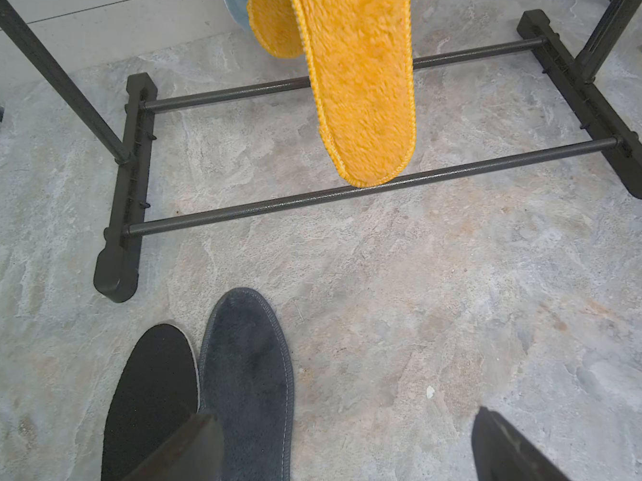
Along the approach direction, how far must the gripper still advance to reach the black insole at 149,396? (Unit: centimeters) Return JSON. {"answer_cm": 12.4}
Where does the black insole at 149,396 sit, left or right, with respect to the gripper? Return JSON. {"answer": "left"}
